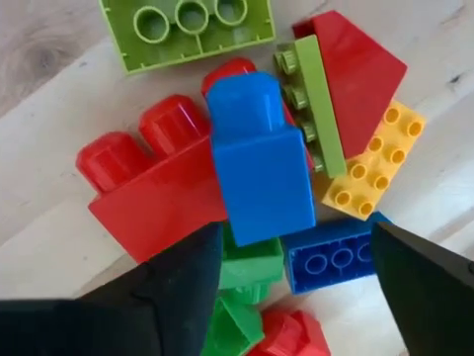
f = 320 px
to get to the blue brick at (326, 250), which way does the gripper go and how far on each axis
It needs 21 mm to the right, 46 mm down and 64 mm forward.
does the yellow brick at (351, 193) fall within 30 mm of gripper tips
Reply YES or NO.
NO
